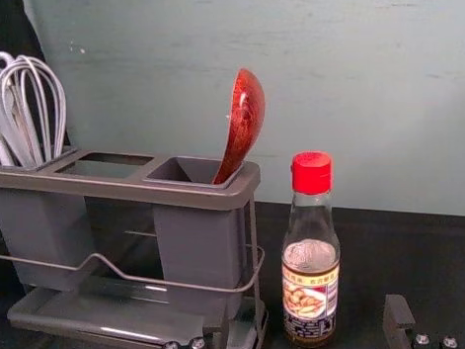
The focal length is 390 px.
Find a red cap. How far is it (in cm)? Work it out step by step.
Location: (310, 165)
Endpoints: (311, 151), (311, 194)
Size in the image = 194 − 151 = 43 px
Real size ≈ 3.1 cm
Depth = focal length × real size ÷ size in the image = 390 × 3.1 ÷ 43 = 28.1 cm
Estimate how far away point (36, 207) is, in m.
0.303
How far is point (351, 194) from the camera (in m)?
0.879
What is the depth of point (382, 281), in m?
0.414
